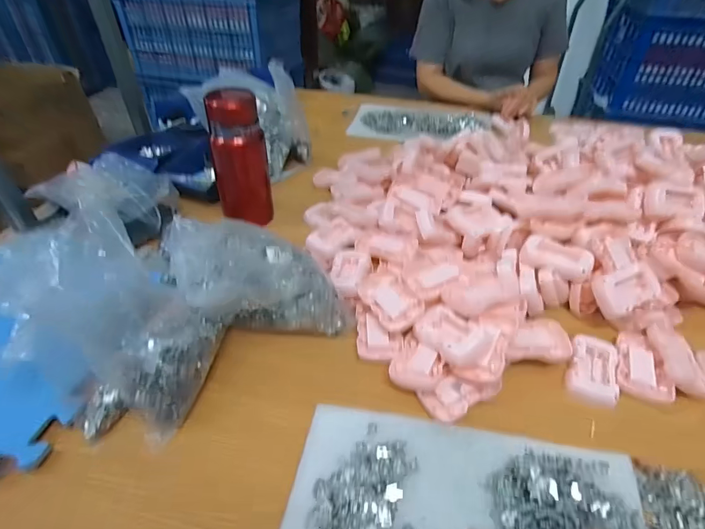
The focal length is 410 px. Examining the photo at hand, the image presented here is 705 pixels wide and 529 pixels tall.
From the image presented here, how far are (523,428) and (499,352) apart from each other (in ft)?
0.27

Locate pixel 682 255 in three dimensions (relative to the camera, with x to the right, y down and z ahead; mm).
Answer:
(446, -13, 559)

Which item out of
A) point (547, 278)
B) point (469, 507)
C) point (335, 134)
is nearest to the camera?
point (469, 507)

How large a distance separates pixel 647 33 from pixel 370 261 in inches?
90.73

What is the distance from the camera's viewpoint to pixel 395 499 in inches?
14.35

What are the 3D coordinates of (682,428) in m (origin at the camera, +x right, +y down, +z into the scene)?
(0.355, 0.177, 0.444)

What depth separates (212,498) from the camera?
42.7cm

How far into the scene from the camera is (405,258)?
0.60 metres

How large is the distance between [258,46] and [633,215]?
2.36m

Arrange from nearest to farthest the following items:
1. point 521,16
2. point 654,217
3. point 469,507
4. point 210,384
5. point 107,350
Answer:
point 469,507, point 107,350, point 210,384, point 654,217, point 521,16

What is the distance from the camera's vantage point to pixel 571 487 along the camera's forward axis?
0.36m

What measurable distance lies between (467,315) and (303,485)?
253 mm

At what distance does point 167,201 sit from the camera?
0.69 meters

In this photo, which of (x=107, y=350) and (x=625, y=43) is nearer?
(x=107, y=350)

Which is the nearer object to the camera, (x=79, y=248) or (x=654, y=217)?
(x=79, y=248)

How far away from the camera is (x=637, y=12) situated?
2.04m

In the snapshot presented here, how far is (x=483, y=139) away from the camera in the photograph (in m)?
0.77

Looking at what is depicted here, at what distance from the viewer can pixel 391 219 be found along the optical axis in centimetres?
63.1

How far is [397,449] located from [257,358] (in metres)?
0.20

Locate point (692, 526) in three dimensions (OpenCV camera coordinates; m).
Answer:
(0.293, 0.226, 0.356)

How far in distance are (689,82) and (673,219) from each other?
211.4cm

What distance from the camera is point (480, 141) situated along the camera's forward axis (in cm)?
77.1

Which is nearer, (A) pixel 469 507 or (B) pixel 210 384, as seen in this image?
(A) pixel 469 507
